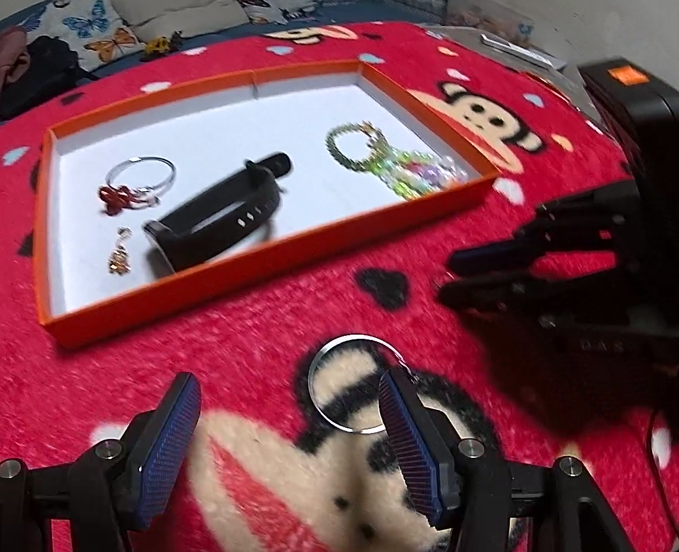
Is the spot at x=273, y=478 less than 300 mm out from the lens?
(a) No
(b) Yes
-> (b)
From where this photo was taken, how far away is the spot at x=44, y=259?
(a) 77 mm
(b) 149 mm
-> (b)
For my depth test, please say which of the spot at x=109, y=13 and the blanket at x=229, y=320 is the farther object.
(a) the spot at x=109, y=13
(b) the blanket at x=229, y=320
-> (a)
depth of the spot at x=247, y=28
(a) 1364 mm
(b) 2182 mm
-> (a)
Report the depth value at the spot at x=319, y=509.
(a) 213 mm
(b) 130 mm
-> (b)
